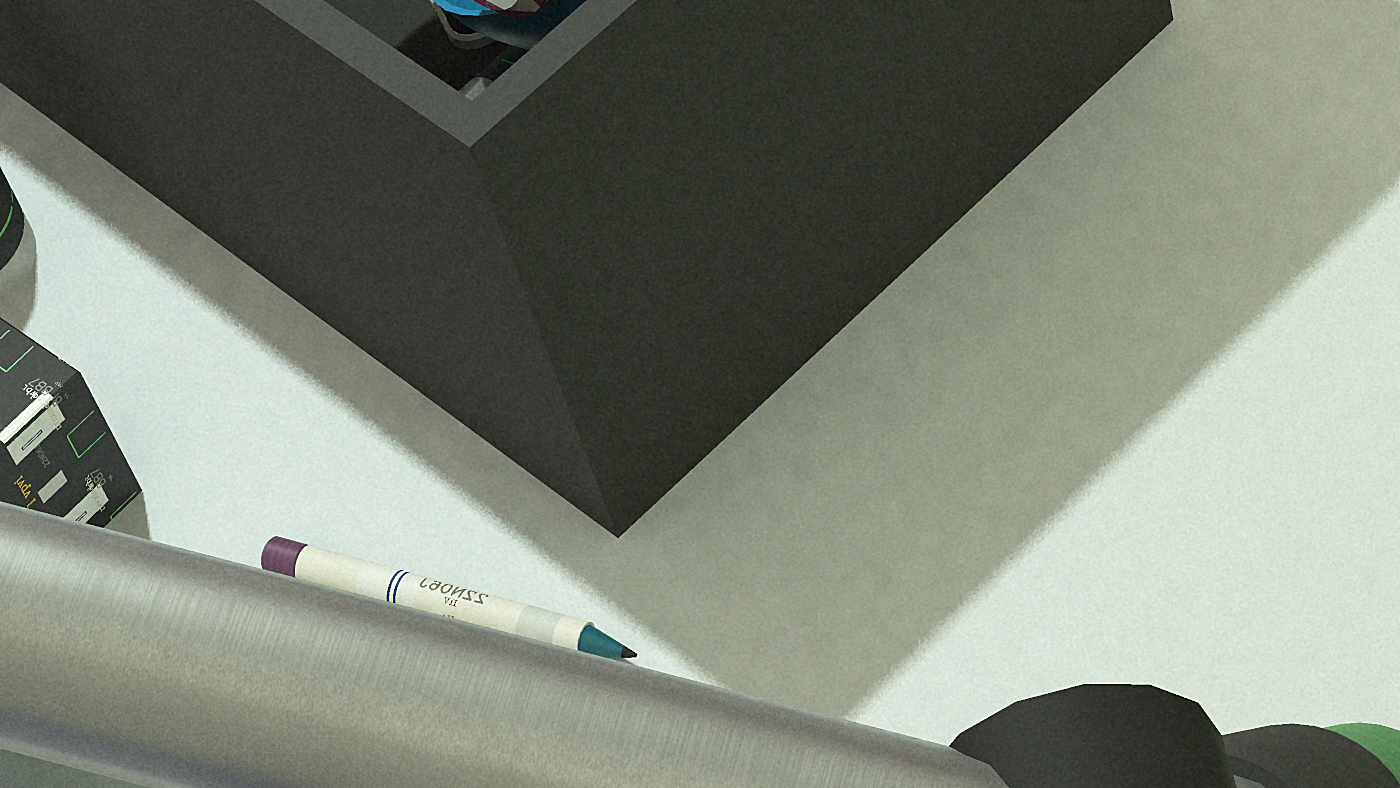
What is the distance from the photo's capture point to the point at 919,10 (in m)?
1.510

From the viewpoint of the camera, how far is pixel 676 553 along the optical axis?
1.531 m

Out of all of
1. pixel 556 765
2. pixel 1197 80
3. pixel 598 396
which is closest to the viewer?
pixel 556 765

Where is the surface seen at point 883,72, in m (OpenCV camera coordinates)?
(0.065, -0.113, 1.513)

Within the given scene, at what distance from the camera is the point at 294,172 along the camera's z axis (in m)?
1.527

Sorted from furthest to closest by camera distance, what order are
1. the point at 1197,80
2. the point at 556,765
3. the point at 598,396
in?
the point at 1197,80, the point at 598,396, the point at 556,765

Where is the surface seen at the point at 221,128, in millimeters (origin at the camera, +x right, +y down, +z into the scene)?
(-173, -96, 1556)

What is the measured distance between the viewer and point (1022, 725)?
102.1 cm

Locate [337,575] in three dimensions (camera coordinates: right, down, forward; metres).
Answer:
(-0.130, 0.065, 1.539)

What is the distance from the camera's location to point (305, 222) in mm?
1559

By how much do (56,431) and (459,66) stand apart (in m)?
0.245

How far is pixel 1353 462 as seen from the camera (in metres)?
1.496

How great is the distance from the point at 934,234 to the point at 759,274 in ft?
0.316

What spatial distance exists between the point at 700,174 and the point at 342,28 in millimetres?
137

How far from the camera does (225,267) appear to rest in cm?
165.6

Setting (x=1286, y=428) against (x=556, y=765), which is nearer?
(x=556, y=765)

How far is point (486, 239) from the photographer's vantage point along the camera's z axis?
1419 millimetres

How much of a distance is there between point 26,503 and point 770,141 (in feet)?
0.994

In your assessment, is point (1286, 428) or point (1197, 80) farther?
point (1197, 80)

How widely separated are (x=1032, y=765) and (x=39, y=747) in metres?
0.237

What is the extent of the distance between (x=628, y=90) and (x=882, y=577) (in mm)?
208

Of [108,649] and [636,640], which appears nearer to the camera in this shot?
[108,649]

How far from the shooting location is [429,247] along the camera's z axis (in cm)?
147.1
